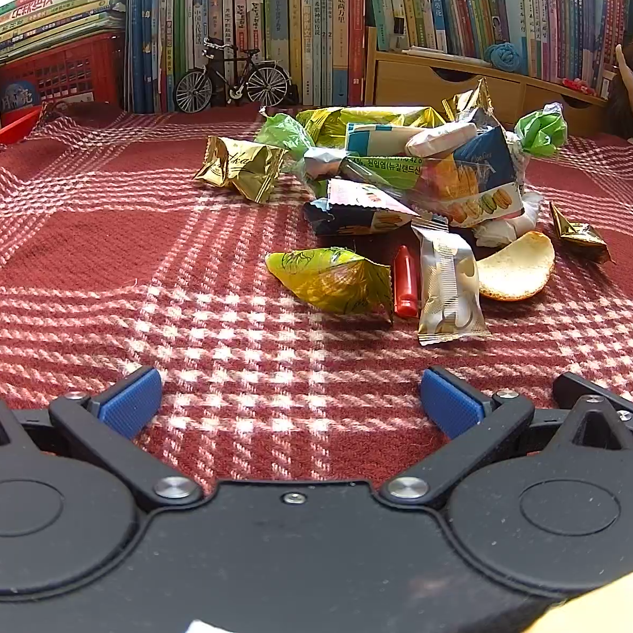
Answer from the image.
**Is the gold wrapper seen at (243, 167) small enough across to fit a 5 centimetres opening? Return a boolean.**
true

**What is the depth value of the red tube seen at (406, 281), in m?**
The red tube seen at (406, 281) sits about 0.189 metres away.

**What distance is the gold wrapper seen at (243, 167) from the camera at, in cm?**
26.8 centimetres or so.

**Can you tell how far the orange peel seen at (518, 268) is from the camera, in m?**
Estimated at 0.205 metres.

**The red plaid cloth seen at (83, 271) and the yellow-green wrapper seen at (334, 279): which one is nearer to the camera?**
Should be the yellow-green wrapper.

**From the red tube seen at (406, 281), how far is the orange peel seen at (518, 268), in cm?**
7.8 centimetres or so.

